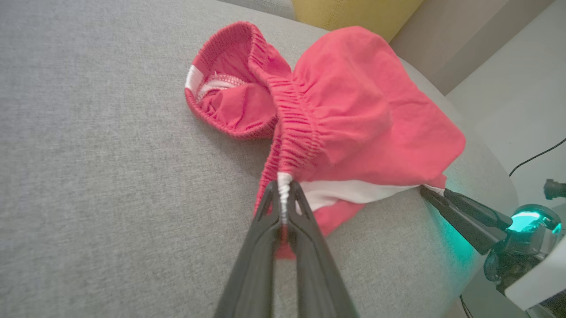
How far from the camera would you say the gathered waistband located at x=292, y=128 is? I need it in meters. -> I'd say 0.104m.
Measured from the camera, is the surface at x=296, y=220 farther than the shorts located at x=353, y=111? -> nope
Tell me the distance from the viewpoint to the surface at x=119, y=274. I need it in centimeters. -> About 10.1cm from the camera.
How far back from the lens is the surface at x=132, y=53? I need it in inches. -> It's about 6.7in away.
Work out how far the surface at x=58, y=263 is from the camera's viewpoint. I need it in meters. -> Its depth is about 0.093m.
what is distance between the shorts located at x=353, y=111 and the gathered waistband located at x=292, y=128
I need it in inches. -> 1.6in or so.
